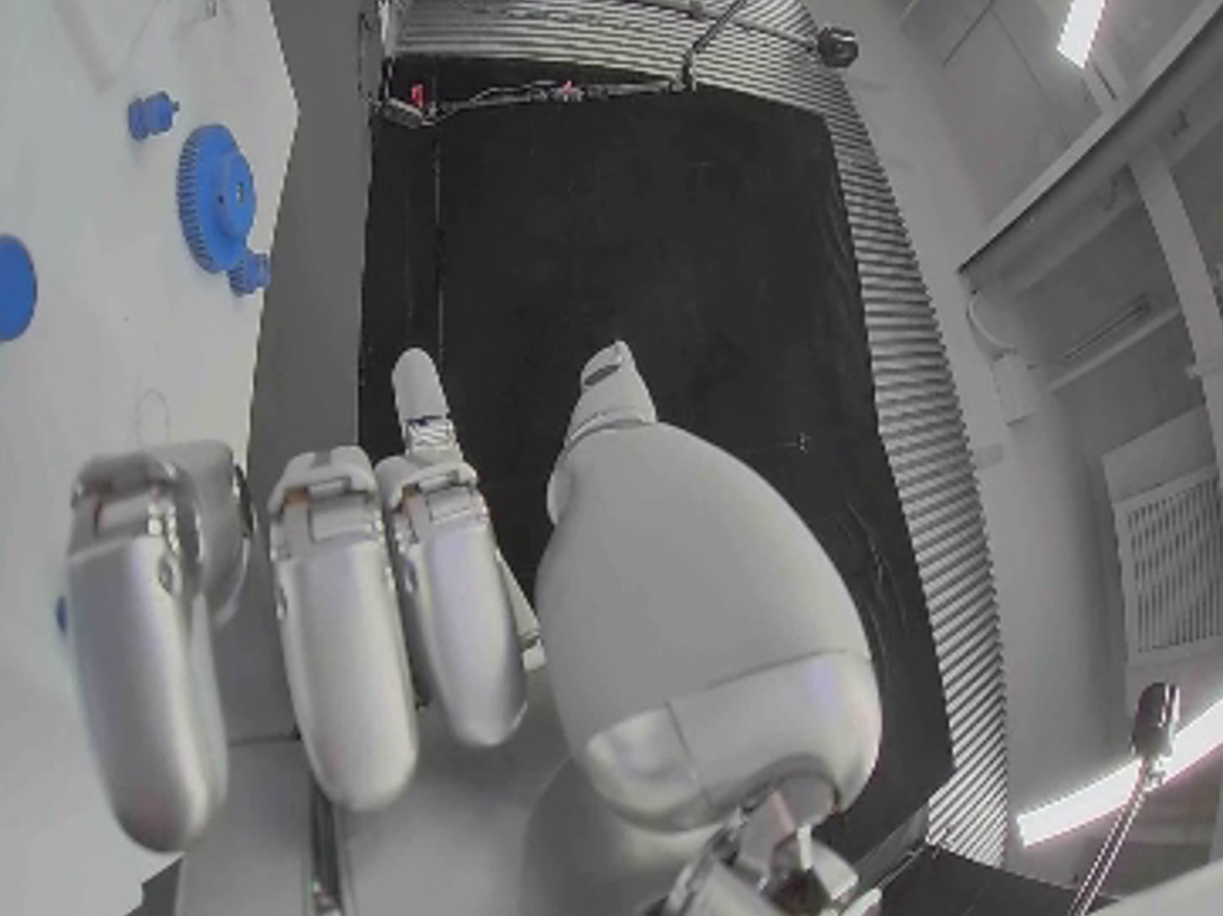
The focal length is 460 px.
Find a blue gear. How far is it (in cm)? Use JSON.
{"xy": [211, 180], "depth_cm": 16.9}
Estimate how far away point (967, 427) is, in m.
1.233
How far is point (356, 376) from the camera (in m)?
0.527
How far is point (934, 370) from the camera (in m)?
1.261
